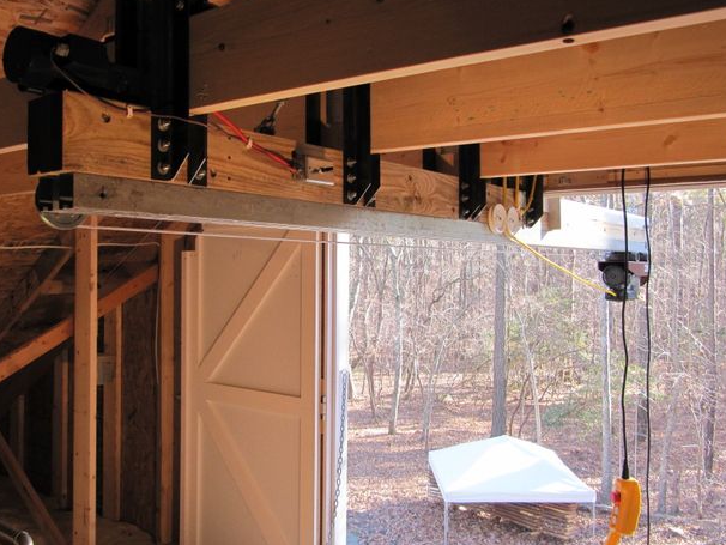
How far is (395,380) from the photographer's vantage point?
9.81 metres

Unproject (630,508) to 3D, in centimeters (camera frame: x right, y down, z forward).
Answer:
(85, 75, 222)

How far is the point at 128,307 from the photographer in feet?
16.8

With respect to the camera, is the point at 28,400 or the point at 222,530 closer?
the point at 222,530

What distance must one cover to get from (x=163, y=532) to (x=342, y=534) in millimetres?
1478

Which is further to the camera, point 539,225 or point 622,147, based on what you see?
point 539,225

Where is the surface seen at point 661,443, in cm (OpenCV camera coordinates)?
(365, 209, 856)

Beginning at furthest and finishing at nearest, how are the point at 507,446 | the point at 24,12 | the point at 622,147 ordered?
the point at 507,446 → the point at 24,12 → the point at 622,147

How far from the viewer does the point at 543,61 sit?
1.55 metres

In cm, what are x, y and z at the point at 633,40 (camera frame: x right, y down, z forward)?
(56, -48, 144)

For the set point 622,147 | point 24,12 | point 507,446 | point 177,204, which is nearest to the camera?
point 177,204

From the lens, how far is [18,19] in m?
2.77

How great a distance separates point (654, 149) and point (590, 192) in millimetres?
913

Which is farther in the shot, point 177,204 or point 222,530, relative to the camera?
point 222,530

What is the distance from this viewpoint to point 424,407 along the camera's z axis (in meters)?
10.1

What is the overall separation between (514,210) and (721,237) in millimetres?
8094

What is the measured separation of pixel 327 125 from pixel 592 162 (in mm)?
846

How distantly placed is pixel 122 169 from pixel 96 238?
3.06 metres

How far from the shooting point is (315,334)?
402 cm

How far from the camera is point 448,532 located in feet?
20.5

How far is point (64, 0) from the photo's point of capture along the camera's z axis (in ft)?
9.31

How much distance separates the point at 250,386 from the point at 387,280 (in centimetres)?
638

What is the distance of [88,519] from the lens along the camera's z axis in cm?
413
